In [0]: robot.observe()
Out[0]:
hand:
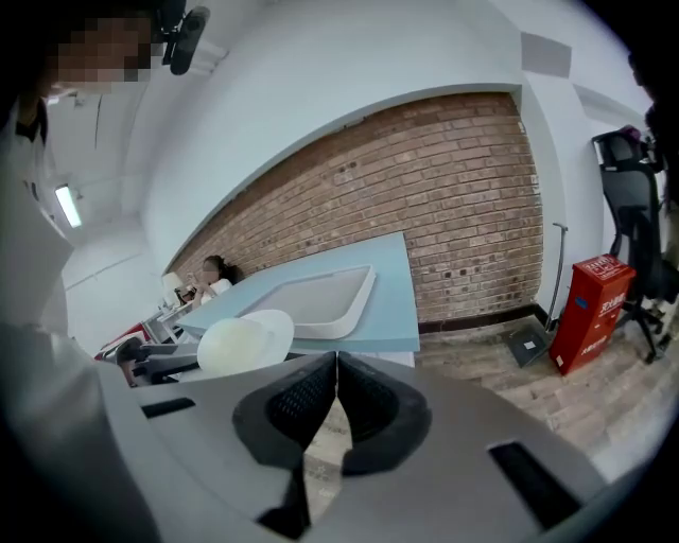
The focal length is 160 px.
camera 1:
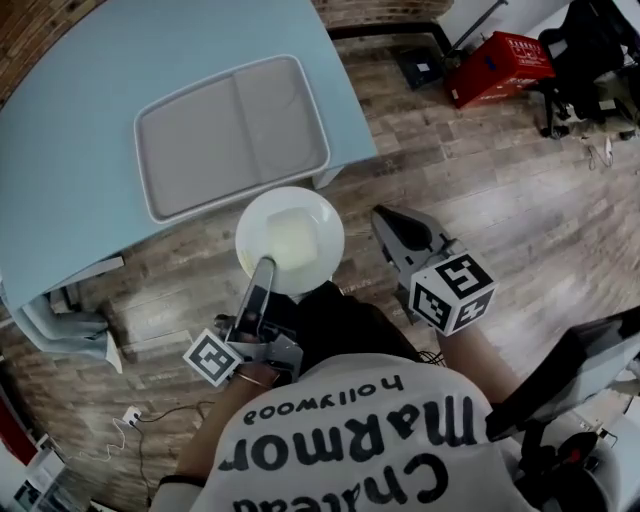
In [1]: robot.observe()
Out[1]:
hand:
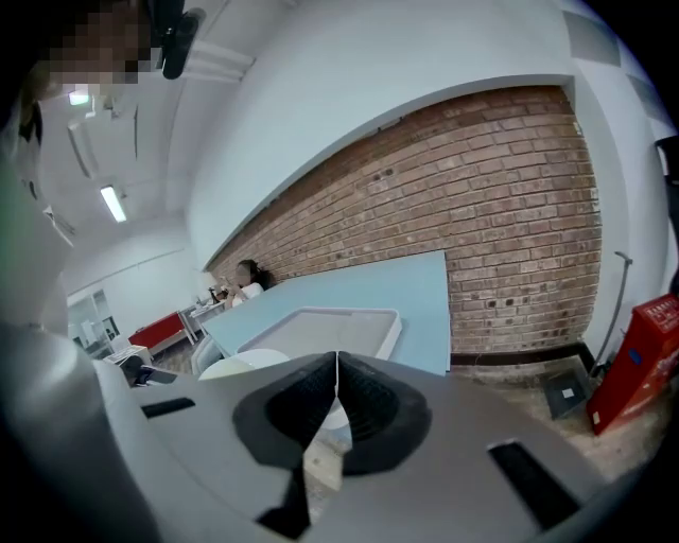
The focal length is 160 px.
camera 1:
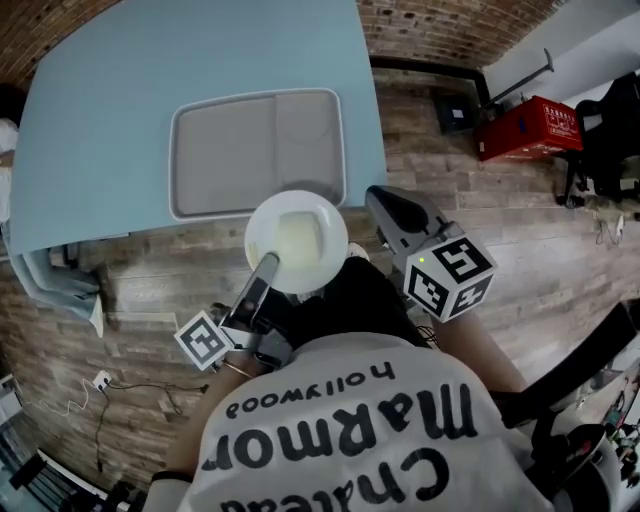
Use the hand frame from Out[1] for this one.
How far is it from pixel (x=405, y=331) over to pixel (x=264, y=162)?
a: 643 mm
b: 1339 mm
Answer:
b: 1339 mm
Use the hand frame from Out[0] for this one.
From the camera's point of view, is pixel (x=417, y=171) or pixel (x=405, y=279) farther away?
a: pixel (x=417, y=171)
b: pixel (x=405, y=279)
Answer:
a: pixel (x=417, y=171)
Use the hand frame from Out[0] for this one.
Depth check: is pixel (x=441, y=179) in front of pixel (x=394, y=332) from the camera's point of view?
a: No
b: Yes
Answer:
a: No
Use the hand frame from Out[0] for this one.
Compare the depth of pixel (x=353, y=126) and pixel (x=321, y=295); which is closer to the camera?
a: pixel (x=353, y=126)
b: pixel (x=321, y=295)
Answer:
b: pixel (x=321, y=295)
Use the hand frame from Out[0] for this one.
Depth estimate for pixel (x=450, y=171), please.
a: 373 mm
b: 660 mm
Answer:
b: 660 mm
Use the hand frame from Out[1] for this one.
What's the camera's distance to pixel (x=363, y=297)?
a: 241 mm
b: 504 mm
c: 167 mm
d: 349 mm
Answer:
b: 504 mm
